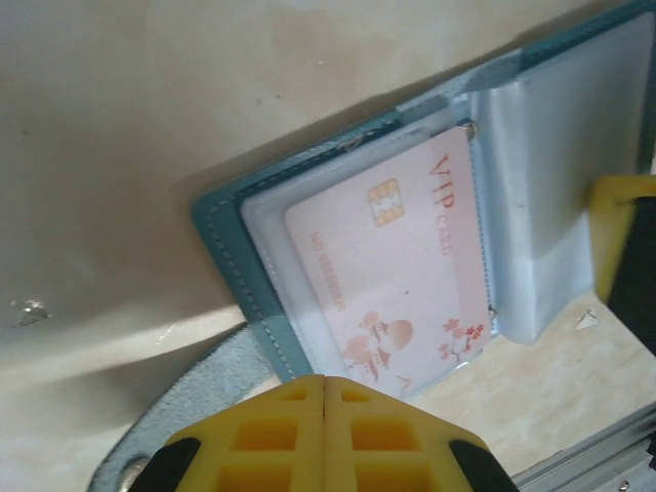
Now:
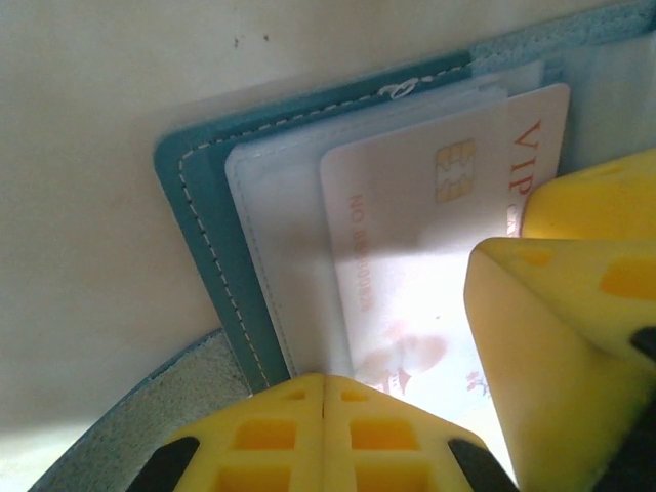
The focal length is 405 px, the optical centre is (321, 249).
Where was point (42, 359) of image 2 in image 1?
[137, 328]
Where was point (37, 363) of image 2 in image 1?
[133, 331]
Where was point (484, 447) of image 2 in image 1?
on the gripper
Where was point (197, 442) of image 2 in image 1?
on the gripper
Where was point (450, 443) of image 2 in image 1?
on the gripper
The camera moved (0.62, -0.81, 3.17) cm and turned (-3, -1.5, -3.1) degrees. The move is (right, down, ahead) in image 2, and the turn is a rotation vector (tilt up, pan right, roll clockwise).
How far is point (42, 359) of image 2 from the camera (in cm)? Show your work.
In image 1: (137, 328)
Lens distortion: small
Without the rotation = (137, 328) rotated by (3, 1.5, 3.1) degrees = (148, 296)
Parallax in x = 148 - 42 = 106 px
Pixels from centre = 148 - 321 = -173 px
Depth = (focal length · move right - pixels from centre · move ahead) / parallax = (405 · 0.62 - (-173) · 3.17) / 106 = (251.1 - (-548.41)) / 106 = 799.51 / 106 = 7.5 cm
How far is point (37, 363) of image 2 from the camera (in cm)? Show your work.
In image 1: (133, 331)
Lens distortion: small
Without the rotation = (133, 331) rotated by (3, 1.5, 3.1) degrees = (144, 299)
Parallax in x = 144 - 37 = 107 px
Pixels from centre = 144 - 321 = -177 px
Depth = (focal length · move right - pixels from centre · move ahead) / parallax = (405 · 0.62 - (-177) · 3.17) / 107 = (251.1 - (-561.09)) / 107 = 812.19 / 107 = 7.6 cm
